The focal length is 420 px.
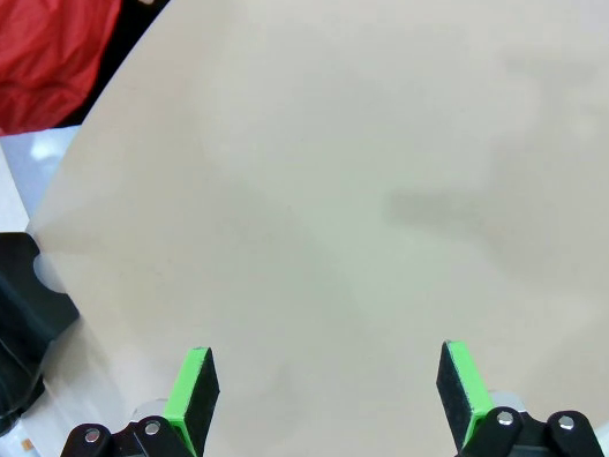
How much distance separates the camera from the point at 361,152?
339mm

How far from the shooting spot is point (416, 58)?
30.9cm

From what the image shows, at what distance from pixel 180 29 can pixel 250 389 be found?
386 millimetres

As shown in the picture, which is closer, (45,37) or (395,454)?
(395,454)

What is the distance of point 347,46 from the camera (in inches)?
12.96

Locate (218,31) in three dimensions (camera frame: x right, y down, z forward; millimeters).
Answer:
(-86, -193, 375)

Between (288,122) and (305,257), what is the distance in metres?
0.120

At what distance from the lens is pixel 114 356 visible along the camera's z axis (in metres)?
0.504

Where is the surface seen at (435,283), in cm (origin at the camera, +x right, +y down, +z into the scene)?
(10.7, 4.5, 33.0)

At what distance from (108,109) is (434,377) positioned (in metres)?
0.452

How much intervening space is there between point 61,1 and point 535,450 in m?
0.668

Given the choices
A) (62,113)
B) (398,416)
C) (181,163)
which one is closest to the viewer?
(398,416)

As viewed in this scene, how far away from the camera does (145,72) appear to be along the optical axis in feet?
1.365

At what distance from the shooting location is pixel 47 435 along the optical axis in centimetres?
65.2

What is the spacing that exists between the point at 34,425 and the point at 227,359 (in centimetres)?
60.5

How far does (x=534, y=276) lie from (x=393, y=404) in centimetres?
17.3

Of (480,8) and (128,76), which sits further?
(128,76)

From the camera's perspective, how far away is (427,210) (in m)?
0.324

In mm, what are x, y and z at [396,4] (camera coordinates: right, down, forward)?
(74, -186, 307)

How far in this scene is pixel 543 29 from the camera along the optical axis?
0.264 metres

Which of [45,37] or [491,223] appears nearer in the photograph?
[491,223]

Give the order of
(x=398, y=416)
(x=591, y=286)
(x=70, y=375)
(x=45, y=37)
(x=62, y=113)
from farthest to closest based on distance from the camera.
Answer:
(x=62, y=113) > (x=70, y=375) > (x=45, y=37) > (x=398, y=416) > (x=591, y=286)

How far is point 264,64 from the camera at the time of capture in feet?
1.184
